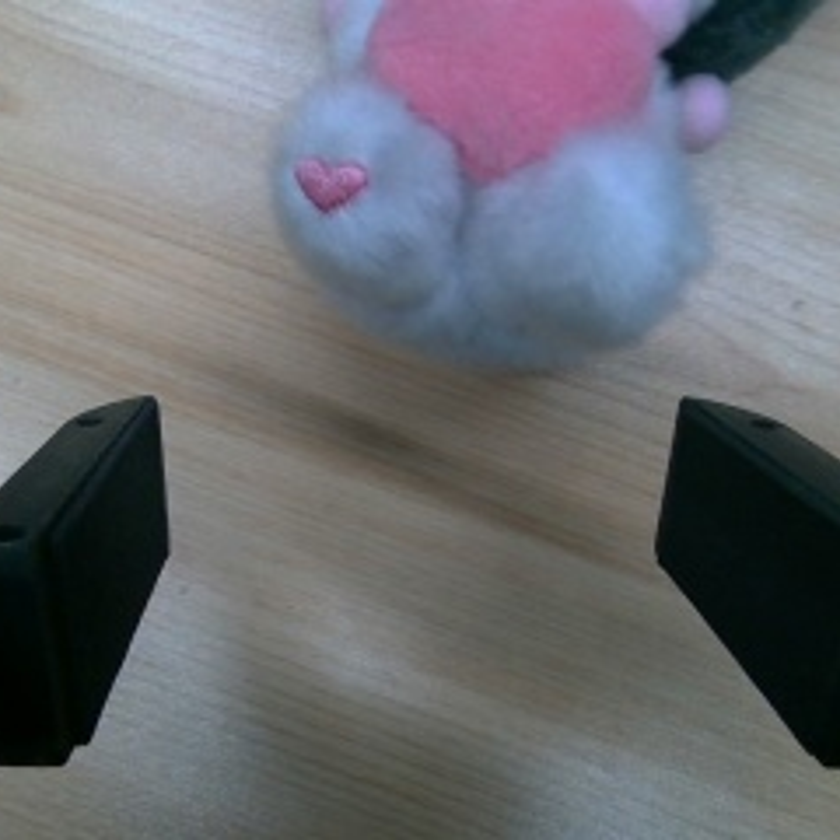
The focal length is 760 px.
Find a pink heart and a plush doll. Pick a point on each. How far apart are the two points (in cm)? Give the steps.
Pink heart: pixel (330, 183), depth: about 8.4 cm
Plush doll: pixel (491, 211), depth: about 8.6 cm
Gap across the image: about 1.8 cm
Depth gap = 8.6 - 8.4 = 0.2 cm
Total distance = sqrt(gap across the image^2 + depth gap^2) = sqrt(1.8^2 + 0.2^2) = 1.8 cm
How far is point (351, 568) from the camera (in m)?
0.128
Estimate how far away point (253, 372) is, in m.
0.131
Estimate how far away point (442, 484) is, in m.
0.128
